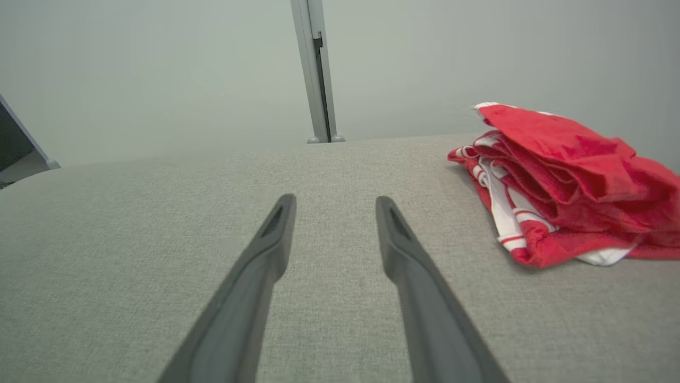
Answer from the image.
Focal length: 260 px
Q1. Estimate the camera's range to the spot at pixel (x=512, y=348). (Unit: inches)
A1. about 6.2 inches

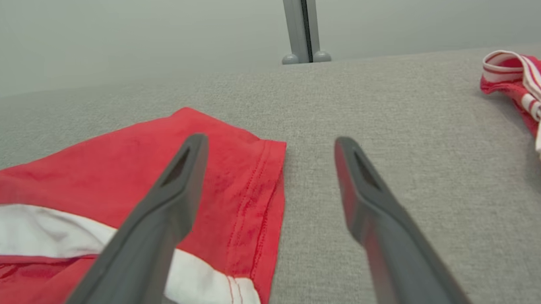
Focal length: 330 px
Q2. Estimate the camera's range to the spot at pixel (x=311, y=277). (Unit: inches)
A2. about 7.7 inches

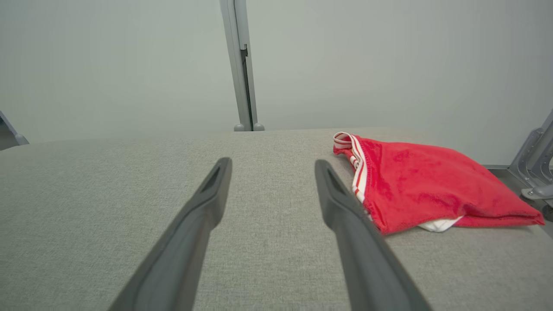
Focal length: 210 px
Q3. Estimate the camera's range to the spot at pixel (x=446, y=34). (Unit: inches)
A3. about 22.3 inches

